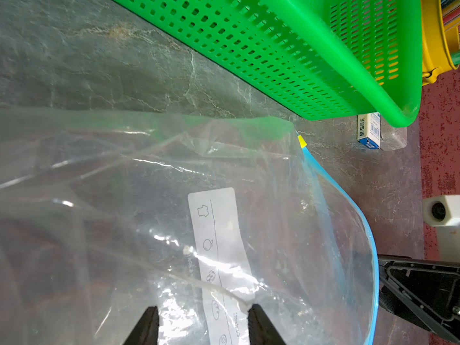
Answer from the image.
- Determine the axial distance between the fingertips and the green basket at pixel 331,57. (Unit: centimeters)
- ~9.5cm
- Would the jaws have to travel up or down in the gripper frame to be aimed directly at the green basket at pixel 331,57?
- up
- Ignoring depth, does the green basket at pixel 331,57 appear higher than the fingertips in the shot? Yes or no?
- yes
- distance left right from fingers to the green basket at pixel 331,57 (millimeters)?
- right 80mm
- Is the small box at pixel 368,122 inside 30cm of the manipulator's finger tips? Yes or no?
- no
